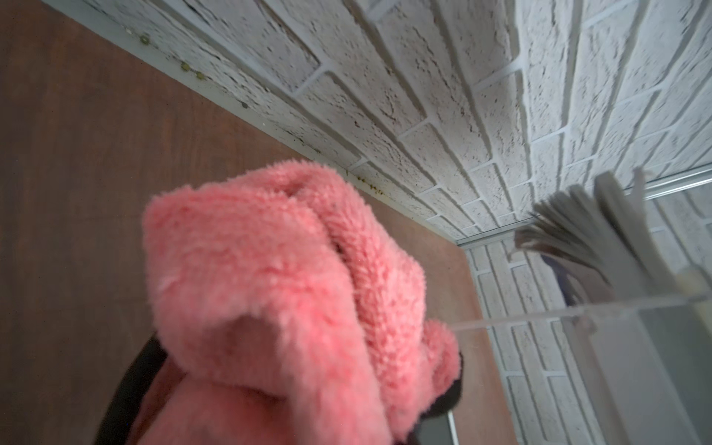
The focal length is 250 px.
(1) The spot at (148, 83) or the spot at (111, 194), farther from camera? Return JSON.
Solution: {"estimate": "spot at (148, 83)"}
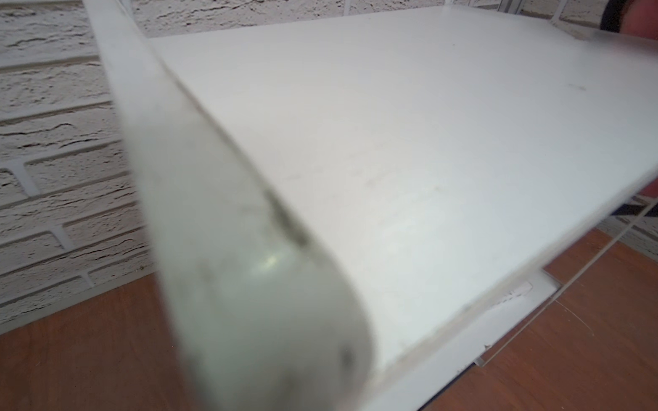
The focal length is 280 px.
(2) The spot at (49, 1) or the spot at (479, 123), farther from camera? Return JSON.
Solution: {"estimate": "spot at (49, 1)"}
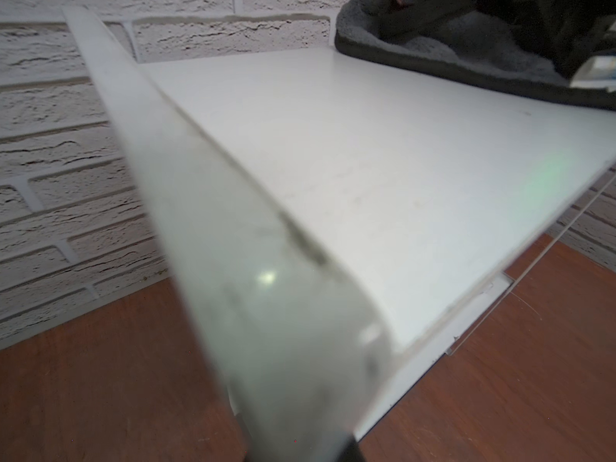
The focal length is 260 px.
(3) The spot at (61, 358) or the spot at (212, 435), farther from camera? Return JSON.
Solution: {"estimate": "spot at (61, 358)"}
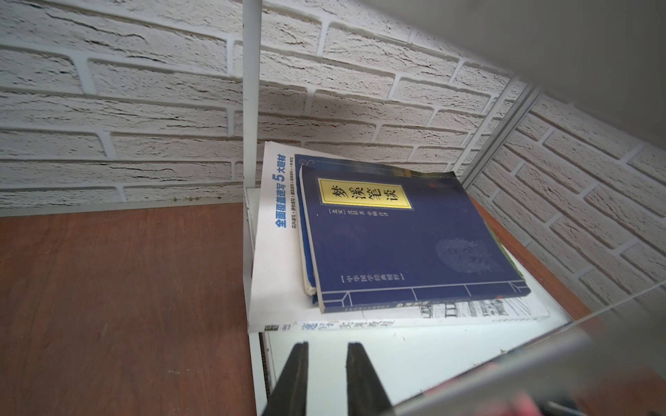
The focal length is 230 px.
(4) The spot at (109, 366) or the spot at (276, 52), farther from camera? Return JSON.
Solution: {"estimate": "spot at (276, 52)"}
